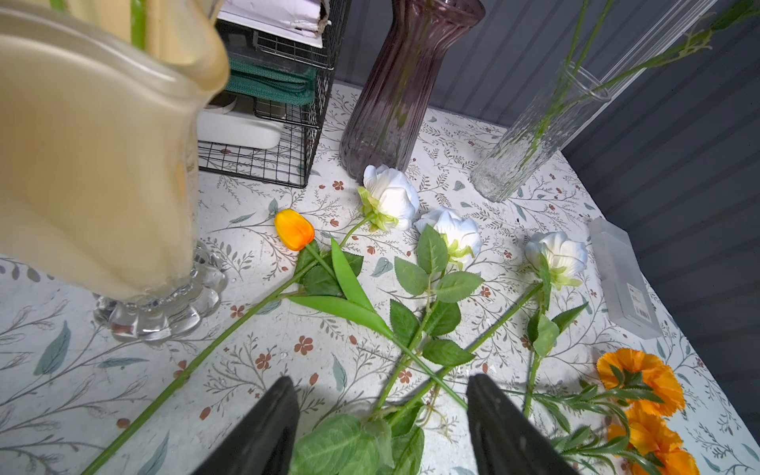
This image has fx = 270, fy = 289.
Which side of the orange bud flower @ x=294, y=228, right or left as the camera sees it, would you poke so that it slides closer to the orange marigold @ x=631, y=360?
=> left
If a detector's box for the orange marigold @ x=631, y=360 landed squarely on the purple vase @ x=381, y=132, is the box displaced to the right or left of where it belongs?
=> left
As the wrist camera sees it, which direction, left or right, takes the gripper away from contact with the orange bud flower @ x=294, y=228?
=> right
